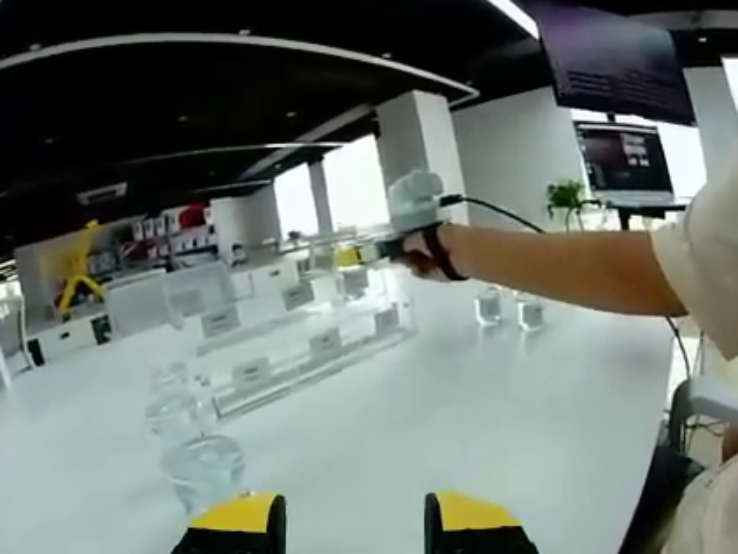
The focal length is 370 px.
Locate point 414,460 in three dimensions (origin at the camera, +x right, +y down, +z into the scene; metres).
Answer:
(0.037, 0.142, 0.262)

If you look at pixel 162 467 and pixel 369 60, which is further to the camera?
pixel 369 60

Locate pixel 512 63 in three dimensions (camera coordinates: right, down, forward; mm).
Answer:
(1849, -2776, 3925)

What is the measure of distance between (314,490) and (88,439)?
33.5cm

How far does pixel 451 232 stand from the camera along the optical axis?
0.460 metres

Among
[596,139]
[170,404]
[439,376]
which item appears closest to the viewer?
[170,404]

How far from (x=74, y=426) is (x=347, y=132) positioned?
5.570 m

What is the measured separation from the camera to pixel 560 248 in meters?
0.374

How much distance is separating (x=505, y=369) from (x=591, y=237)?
18.0cm

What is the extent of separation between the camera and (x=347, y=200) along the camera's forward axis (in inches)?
220.58

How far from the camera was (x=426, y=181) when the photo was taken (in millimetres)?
471

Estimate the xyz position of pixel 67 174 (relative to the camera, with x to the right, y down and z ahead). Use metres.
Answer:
(-4.049, -1.541, 3.645)

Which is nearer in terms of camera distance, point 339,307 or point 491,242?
point 491,242

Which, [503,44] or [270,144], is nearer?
[503,44]

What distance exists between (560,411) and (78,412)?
0.655m

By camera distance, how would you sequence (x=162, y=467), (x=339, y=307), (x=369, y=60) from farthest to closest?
(x=369, y=60) → (x=339, y=307) → (x=162, y=467)

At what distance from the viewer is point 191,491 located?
13.6 cm

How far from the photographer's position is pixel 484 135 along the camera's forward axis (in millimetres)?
5102

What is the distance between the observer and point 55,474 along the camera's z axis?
0.253 metres

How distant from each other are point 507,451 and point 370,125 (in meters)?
5.601

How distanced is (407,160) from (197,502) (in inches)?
192.99

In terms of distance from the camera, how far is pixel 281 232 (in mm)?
5848

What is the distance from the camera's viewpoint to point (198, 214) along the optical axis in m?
5.290
